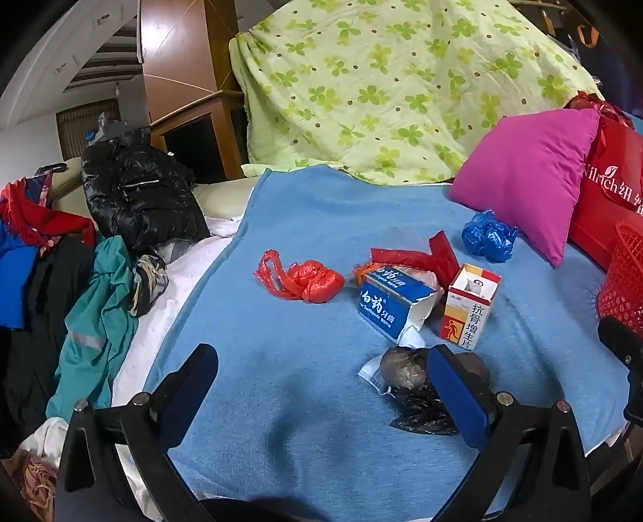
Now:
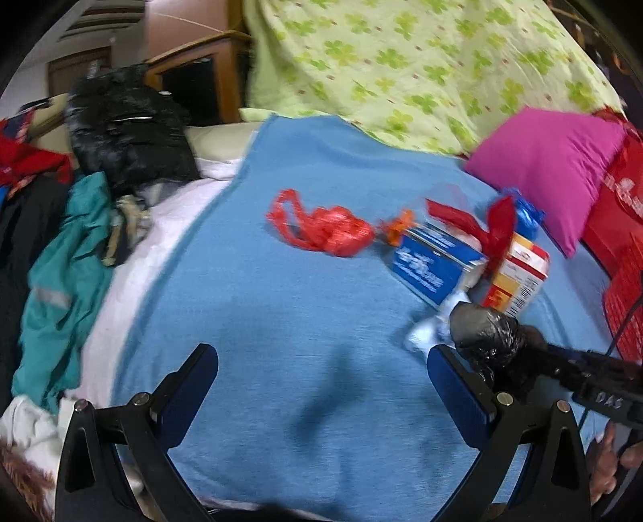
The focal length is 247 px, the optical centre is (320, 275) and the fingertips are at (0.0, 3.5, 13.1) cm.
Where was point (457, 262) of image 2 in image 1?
[404, 301]
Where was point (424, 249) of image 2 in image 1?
[378, 291]
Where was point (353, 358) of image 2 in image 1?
[314, 386]
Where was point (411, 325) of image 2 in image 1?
[366, 358]
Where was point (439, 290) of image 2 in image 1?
[392, 325]
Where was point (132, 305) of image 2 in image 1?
[153, 348]
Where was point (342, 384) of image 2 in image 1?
[304, 406]
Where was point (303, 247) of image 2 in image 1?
[285, 297]
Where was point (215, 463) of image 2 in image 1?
[209, 464]
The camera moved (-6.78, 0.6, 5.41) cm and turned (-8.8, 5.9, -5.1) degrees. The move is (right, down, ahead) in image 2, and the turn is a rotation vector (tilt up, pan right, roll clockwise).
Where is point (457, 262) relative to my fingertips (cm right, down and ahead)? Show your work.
In image 1: (404, 301)
Lens distortion: too large to triangulate
Depth by eye ~ 20.6 cm
Right of the camera ~ 12.8 cm
Down from the camera ~ -1.2 cm
Offset = (right, down, depth) - fingertips = (12.8, -1.2, 20.6) - (0.0, 3.5, 13.1) = (12.8, -4.7, 7.5) cm
Between the fingers? no
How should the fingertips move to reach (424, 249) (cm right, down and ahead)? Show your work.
In image 1: (378, 291)
Lens distortion: too large to triangulate
Depth by eye ~ 23.3 cm
Right of the camera ~ 10.5 cm
Down from the camera ~ -2.6 cm
Offset = (right, down, depth) - fingertips = (10.5, -2.6, 23.3) - (0.0, 3.5, 13.1) = (10.5, -6.1, 10.2) cm
Between the fingers? no
